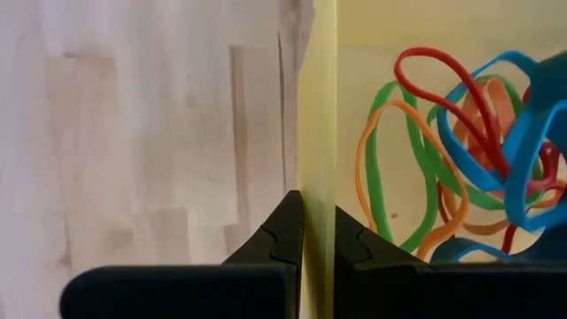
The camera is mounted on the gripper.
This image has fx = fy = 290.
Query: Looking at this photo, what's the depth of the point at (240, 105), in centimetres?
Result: 25cm
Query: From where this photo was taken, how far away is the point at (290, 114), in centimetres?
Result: 27cm
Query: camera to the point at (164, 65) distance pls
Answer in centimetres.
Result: 23cm
